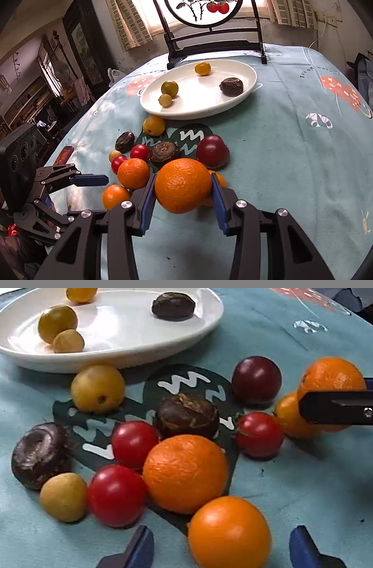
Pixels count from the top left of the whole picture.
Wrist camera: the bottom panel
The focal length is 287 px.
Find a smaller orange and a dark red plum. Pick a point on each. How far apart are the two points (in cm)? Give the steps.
Smaller orange: pixel (229, 538), depth ~ 11.6 cm
Dark red plum: pixel (256, 380), depth ~ 20.6 cm
Difference in the image plane ~ 9.3 cm
Depth difference = 20.6 - 11.6 = 9.0 cm
Distance = sqrt(difference in the image plane**2 + depth difference**2) = sqrt(9.3**2 + 9.0**2) = 12.9 cm
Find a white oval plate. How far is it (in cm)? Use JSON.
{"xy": [146, 347], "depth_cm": 18.9}
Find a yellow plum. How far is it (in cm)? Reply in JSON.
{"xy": [97, 389], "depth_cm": 17.4}
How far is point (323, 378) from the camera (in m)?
0.15
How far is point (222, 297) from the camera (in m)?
0.37
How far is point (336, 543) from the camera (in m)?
0.16
